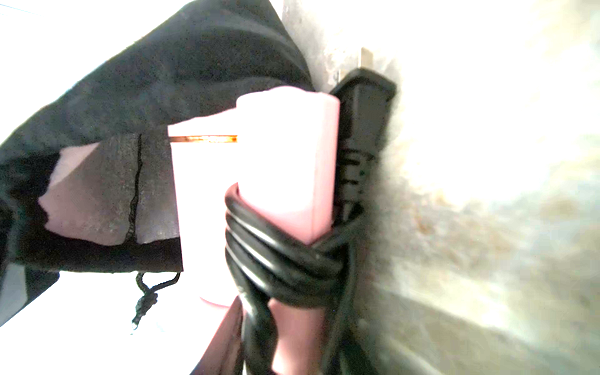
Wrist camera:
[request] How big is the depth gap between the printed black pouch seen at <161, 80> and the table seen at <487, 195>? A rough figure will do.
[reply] 0.04 m.
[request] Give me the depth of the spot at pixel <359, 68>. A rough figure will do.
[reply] 0.06 m.
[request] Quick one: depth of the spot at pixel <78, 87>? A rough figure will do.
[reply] 0.08 m.
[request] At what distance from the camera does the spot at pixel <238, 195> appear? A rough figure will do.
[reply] 0.08 m.
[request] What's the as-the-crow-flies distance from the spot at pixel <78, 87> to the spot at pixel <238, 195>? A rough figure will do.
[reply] 0.07 m.
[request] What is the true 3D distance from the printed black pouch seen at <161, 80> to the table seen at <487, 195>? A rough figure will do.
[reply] 0.10 m.
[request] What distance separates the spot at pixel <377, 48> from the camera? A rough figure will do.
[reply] 0.07 m.
